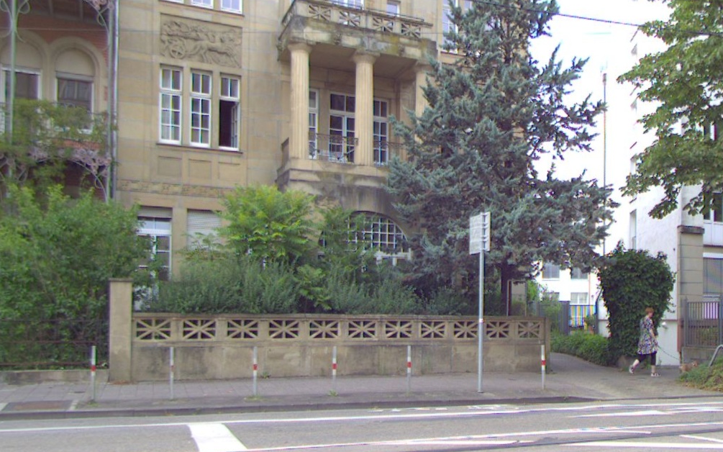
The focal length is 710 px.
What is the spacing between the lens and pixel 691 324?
90.1 feet

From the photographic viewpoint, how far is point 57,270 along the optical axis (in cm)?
1496

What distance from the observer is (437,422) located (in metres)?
9.29

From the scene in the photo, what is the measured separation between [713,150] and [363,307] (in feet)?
30.4

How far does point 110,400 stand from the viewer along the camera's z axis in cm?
1170

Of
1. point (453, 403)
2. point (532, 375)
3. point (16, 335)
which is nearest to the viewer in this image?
point (453, 403)

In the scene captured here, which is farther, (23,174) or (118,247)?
(23,174)

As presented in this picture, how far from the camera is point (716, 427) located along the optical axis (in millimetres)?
8363

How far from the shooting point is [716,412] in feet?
32.7

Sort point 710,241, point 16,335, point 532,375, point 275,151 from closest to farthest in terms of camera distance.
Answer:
point 16,335 → point 532,375 → point 275,151 → point 710,241

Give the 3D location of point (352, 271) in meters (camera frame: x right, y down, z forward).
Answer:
(-0.23, 1.17, 18.77)

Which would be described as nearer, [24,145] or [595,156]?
[24,145]

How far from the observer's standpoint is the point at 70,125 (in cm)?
1841

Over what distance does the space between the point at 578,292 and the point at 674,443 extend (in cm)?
6449

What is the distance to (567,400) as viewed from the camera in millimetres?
12229

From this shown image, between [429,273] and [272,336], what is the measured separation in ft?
20.3

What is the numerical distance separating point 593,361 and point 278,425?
12.5 meters

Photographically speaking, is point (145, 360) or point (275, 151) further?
point (275, 151)

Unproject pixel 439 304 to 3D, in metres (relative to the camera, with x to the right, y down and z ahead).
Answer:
(2.01, 1.89, 17.76)

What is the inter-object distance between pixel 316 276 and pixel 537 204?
5.65m

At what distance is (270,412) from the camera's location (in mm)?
11090

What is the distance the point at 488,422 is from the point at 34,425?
6.03 m

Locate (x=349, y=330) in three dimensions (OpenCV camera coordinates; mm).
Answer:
(-256, 2437, 17134)
